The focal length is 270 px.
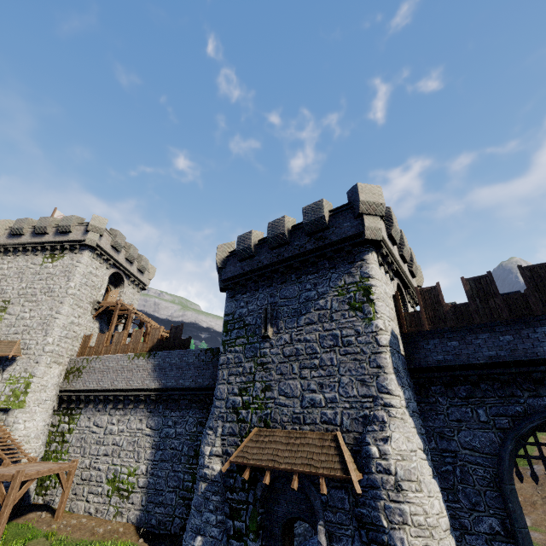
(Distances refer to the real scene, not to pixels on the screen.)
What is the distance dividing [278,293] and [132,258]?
23.0 metres

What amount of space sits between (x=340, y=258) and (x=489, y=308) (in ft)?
21.7

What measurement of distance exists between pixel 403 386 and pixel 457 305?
4721 mm

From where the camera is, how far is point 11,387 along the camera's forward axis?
20.5 metres

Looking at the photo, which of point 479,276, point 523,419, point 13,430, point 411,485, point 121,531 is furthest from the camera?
point 13,430

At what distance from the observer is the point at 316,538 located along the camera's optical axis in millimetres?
16094

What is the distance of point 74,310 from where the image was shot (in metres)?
24.2

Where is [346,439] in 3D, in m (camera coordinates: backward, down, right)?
(-10.60, 6.48, 2.87)

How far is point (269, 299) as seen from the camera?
1584 centimetres

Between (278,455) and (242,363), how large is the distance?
4984mm

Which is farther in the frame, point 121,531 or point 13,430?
point 13,430

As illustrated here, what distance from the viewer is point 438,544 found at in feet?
26.8

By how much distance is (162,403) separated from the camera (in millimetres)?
19031

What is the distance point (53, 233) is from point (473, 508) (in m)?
35.7

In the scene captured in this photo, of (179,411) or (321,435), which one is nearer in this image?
(321,435)

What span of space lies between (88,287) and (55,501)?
52.9ft

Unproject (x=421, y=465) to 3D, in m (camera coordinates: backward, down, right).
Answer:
(-9.18, 6.47, 4.98)

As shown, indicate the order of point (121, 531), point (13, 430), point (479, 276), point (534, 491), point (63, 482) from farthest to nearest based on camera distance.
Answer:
point (534, 491) → point (13, 430) → point (63, 482) → point (121, 531) → point (479, 276)

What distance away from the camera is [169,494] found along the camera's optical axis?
16.2 meters

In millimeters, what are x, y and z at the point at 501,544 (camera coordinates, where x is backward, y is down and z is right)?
(-9461, 9417, 7909)

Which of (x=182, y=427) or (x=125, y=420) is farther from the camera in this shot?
(x=125, y=420)

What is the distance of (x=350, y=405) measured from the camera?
1101 cm

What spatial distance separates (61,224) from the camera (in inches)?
1041
